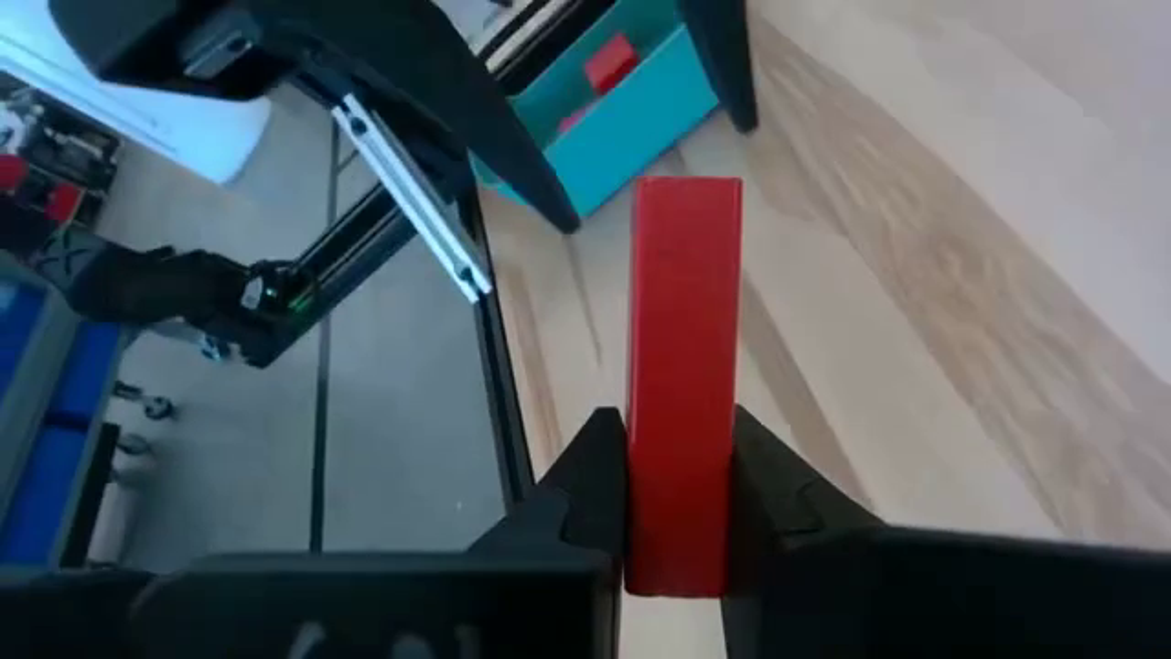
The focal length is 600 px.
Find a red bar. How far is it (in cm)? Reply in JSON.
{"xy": [685, 268], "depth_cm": 8.0}
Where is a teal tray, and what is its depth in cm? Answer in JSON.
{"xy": [661, 101], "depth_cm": 29.9}
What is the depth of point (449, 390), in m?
1.744
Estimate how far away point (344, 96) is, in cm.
37.0
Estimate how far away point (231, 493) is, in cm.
231.6
